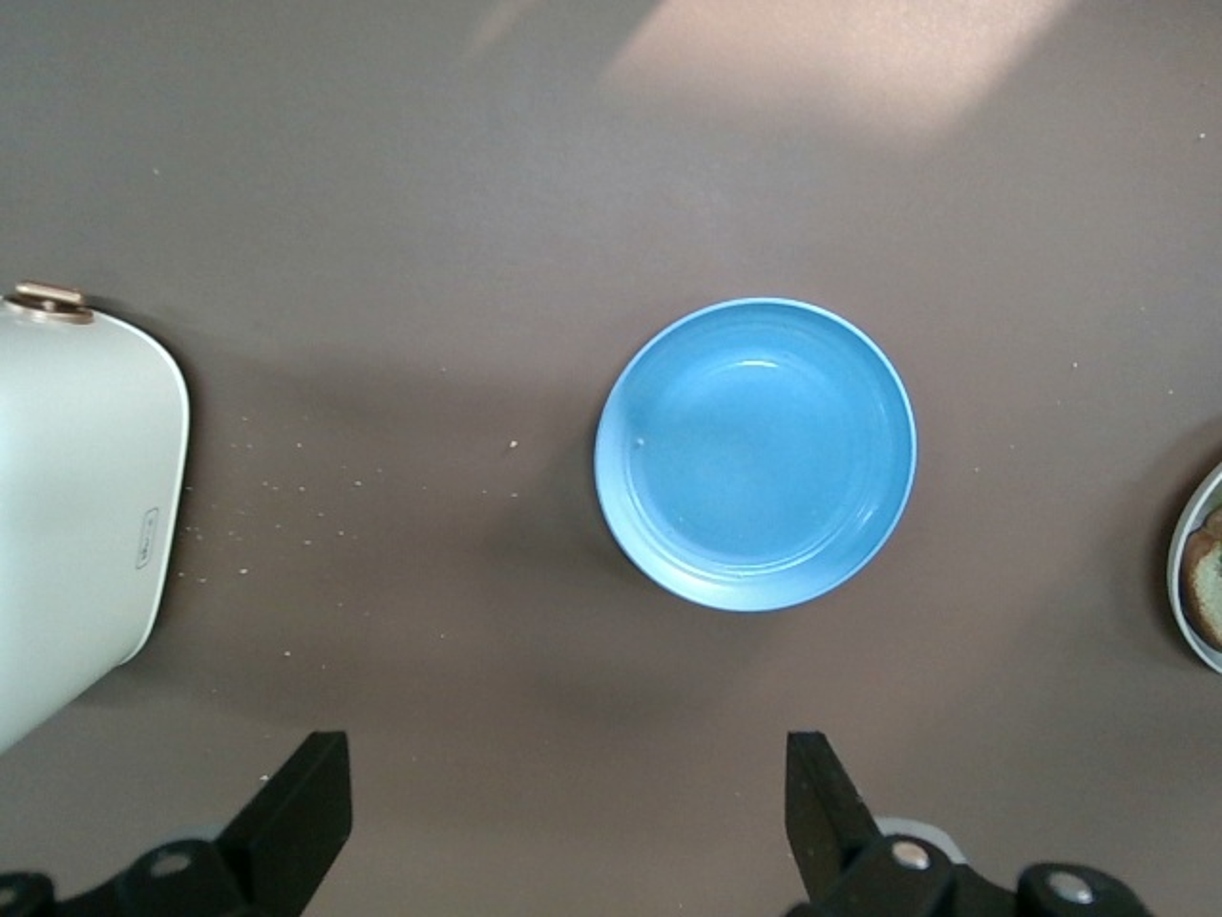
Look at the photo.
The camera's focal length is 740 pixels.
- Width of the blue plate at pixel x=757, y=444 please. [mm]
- Probably around 197 millimetres.
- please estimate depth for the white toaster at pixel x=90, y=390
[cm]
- Somewhere near 35.9 centimetres.
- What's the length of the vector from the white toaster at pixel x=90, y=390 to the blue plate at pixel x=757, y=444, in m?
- Looks like 0.365 metres.
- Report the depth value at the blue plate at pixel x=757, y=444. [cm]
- 47.1 centimetres.
